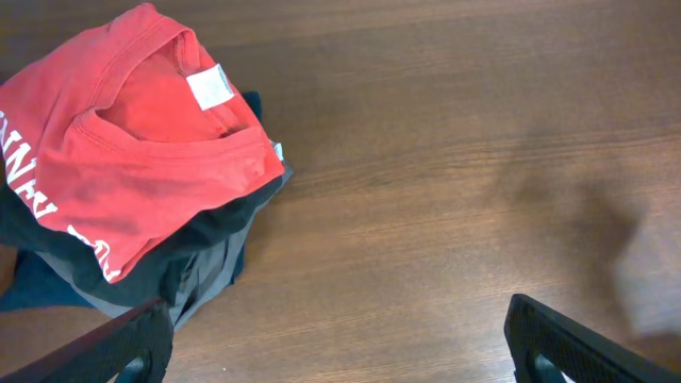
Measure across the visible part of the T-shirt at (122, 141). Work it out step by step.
Physical span ≈ 20.2 cm
Opposite edges: (26, 204), (223, 75)
Span in the image = √((223 − 26)² + (204 − 75)²) = 235 px
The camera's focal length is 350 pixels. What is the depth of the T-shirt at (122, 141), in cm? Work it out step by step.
Distance from the camera = focal length × physical span ÷ span in the image = 350 × 20.2 ÷ 235 = 30.1 cm
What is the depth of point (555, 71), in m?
0.547
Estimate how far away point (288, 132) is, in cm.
50.4
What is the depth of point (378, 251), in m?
0.454
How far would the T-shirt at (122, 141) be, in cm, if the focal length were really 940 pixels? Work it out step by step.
Distance from the camera = focal length × physical span ÷ span in the image = 940 × 20.2 ÷ 235 = 80.8 cm
